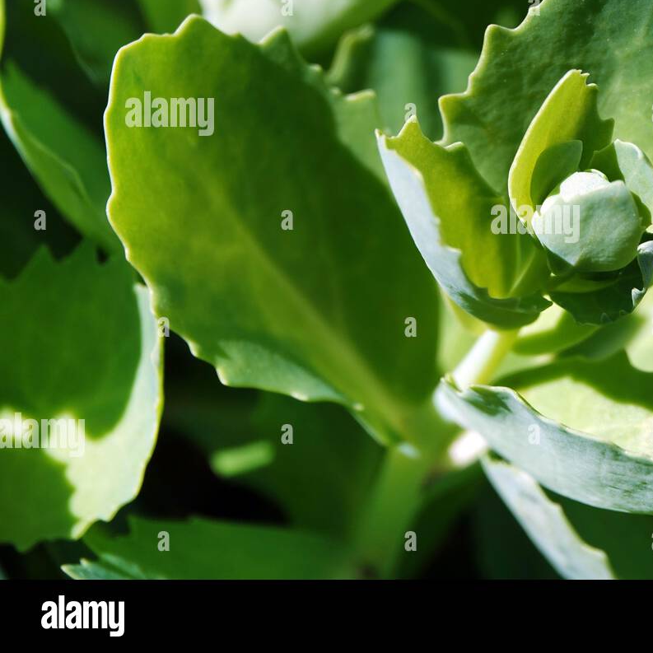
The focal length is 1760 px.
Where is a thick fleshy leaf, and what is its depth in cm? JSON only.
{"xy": [268, 226], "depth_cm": 21.7}
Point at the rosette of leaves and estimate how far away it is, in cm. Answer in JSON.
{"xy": [585, 144], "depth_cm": 20.0}
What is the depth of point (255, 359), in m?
0.210
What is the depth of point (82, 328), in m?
0.225
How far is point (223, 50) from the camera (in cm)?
20.9
